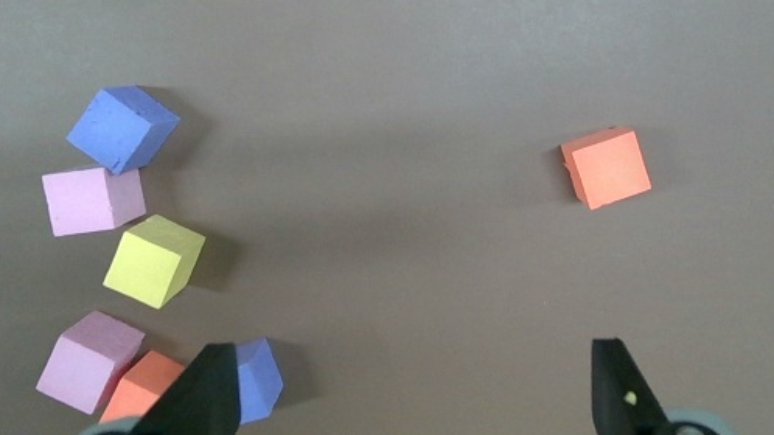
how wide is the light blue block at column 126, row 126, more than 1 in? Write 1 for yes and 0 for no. 1
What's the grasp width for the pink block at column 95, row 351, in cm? 6.7 cm
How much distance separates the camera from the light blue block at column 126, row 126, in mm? 558 mm
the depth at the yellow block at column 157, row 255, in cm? 56.7 cm
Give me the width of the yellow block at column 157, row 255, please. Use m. 0.075 m
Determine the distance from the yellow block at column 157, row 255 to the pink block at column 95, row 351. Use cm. 12.3 cm
